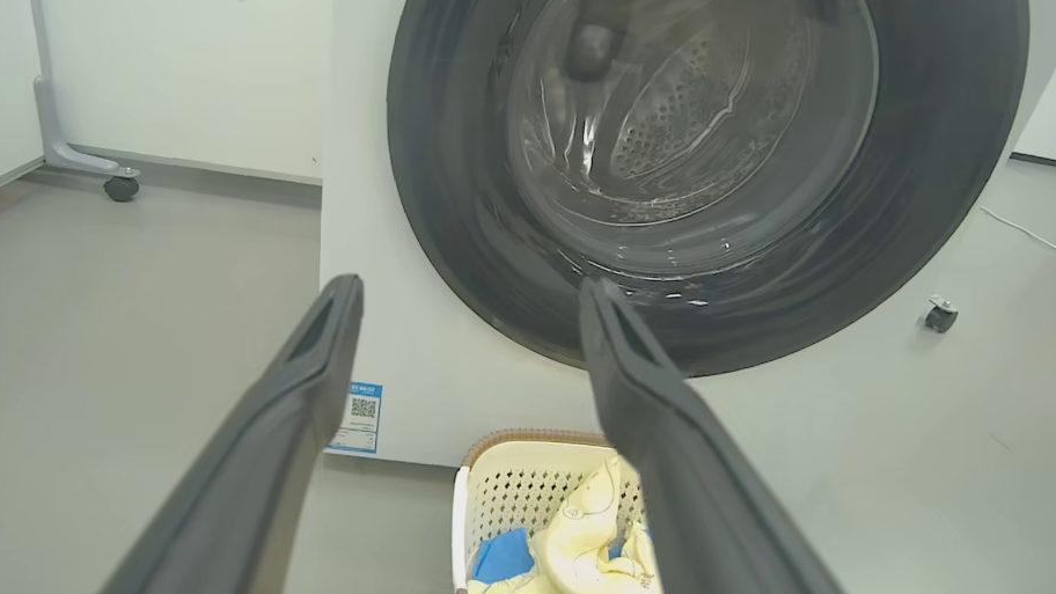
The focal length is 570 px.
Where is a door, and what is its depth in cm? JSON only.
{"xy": [945, 153], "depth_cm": 44.0}
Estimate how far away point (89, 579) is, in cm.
50.9
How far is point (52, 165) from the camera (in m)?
1.184
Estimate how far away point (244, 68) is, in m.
1.134
